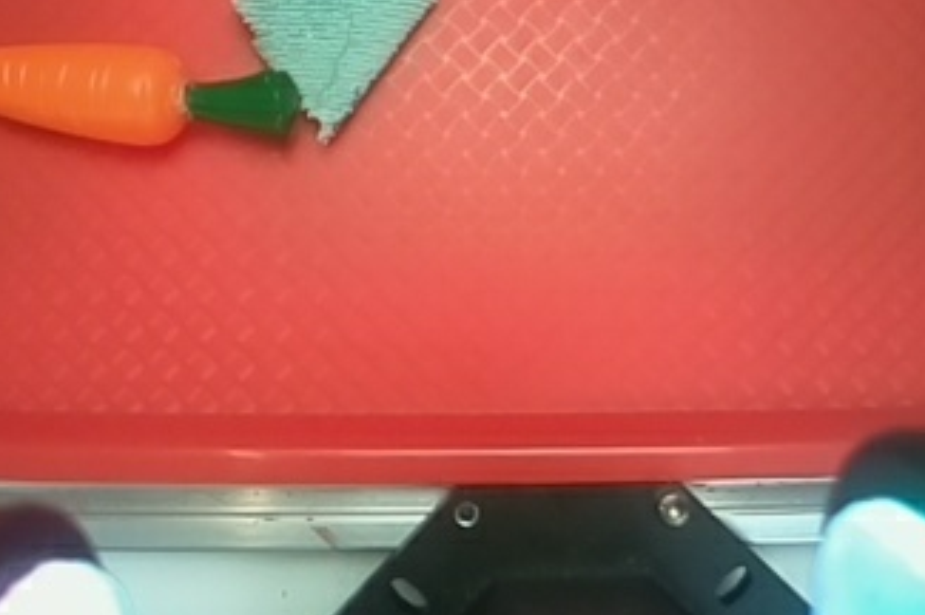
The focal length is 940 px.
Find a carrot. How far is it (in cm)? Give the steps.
Location: (49, 89)
Opposite edges: (93, 141), (105, 45)
Size in pixels = √((105 - 93)² + (141 - 45)²) = 97 px
Actual size ≈ 2.7 cm
Distance = focal length · actual size / size in pixels = 940 · 2.7 / 97 = 26.2 cm
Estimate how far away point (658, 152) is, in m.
0.279
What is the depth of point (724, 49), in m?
0.281
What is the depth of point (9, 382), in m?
0.274
